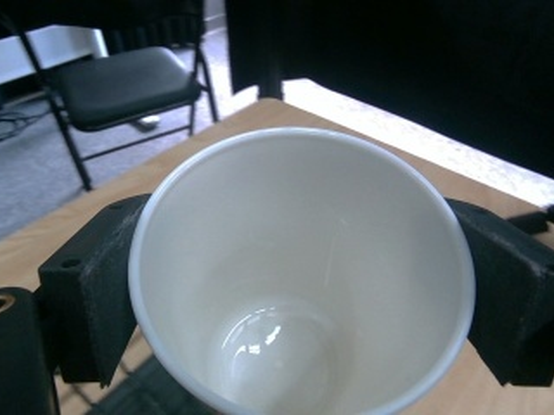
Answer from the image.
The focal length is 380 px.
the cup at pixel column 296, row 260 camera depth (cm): 12.1
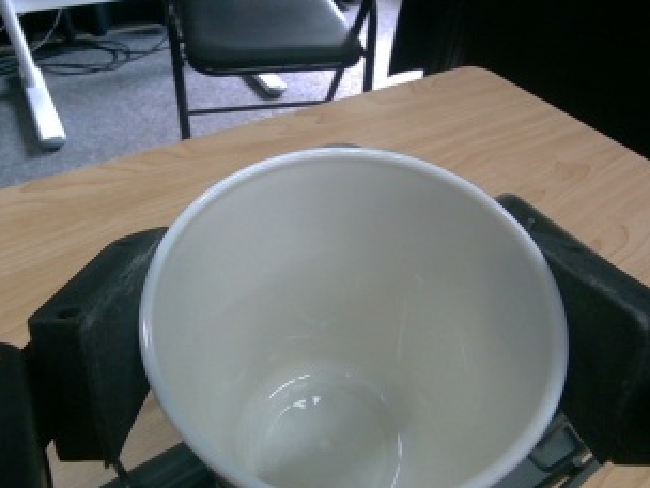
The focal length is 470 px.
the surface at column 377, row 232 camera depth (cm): 10.5
